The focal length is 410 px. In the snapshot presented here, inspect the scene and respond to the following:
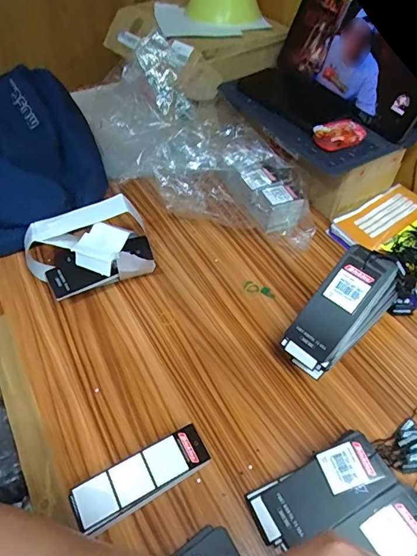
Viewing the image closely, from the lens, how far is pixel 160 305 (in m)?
0.515

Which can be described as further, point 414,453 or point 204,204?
point 204,204

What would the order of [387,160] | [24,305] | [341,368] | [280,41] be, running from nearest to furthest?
[341,368] → [24,305] → [387,160] → [280,41]

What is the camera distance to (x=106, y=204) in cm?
49.2

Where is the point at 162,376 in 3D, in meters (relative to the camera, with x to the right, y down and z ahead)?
(-0.050, 0.108, 0.452)

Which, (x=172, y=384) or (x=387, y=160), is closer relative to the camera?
(x=172, y=384)

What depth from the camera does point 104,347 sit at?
0.474 meters

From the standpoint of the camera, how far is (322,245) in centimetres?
57.9

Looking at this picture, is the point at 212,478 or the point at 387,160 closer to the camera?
the point at 212,478

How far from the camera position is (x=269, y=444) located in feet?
1.348

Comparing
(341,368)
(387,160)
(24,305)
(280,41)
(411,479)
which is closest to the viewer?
(411,479)

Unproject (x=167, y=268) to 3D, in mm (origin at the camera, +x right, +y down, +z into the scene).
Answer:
(-55, -12, 553)

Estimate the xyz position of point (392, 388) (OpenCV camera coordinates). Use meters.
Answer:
(0.200, 0.120, 0.448)

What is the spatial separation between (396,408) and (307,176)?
13.39 inches

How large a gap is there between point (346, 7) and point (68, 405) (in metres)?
0.637

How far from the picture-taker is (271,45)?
2.228 ft

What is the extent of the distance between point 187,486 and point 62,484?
0.381ft

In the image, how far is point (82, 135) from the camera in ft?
2.184

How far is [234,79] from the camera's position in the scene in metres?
0.683

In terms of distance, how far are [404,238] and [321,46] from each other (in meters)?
0.317

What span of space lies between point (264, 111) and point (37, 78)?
1.208 feet

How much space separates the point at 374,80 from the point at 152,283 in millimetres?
408

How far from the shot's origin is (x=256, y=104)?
61.8cm
